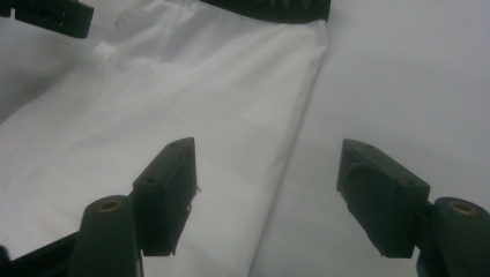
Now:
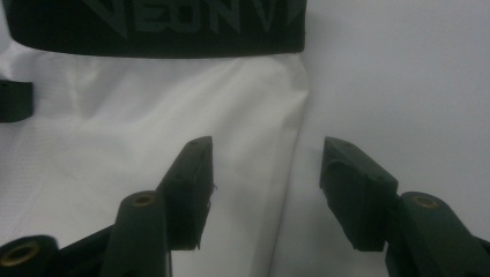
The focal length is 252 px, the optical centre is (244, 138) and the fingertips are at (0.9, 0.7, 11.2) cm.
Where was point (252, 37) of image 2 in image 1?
[295, 9]
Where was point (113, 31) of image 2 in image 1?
out of view
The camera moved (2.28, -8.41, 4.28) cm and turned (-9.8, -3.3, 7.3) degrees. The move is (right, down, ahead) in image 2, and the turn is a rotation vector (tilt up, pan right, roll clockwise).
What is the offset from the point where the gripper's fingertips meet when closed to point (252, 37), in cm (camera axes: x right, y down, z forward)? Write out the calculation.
Same point in image 1: (295, 9)
Lens distortion: small
Without the rotation = (295, 9) rotated by (9.8, 3.3, -7.3) degrees = (295, -61)
Shift in y = -61 - 37 = -98 px
Pixels from centre = -61 - 138 = -199 px
Depth = (focal length · move down - pixels from centre · move ahead) / shift = (252 · (-8.41) - (-199) · 4.28) / (-98) = (-2119.32 - (-851.72)) / (-98) = -1267.6 / (-98) = 12.9 cm
Right of the camera = (x - centre x) · depth / focal length = (252 - 244) · 12.9 / 252 = 0.4 cm
Down from the camera = (y - centre y) · depth / focal length = (37 - 138) · 12.9 / 252 = -5.2 cm
From the fingertips = (right, down, depth) - fingertips = (0.4, -5.2, 12.9) - (0.9, 0.7, 11.2) = (-0.5, -5.9, 1.7) cm
If I closed now, would that point be between the fingertips? no
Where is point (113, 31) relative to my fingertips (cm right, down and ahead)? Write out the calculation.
Same point in image 1: out of view, so can't triangulate
Depth by eye ≈ 12.3 cm
Right of the camera = (x - centre x) · depth / focal length = (113 - 244) · 12.3 / 252 = -6.4 cm
Down from the camera = (y - centre y) · depth / focal length = (31 - 138) · 12.3 / 252 = -5.2 cm
From the fingertips = (right, down, depth) - fingertips = (-6.4, -5.2, 12.3) - (0.9, 0.7, 11.2) = (-7.3, -5.9, 1.1) cm
If I closed now, would that point be between the fingertips? no
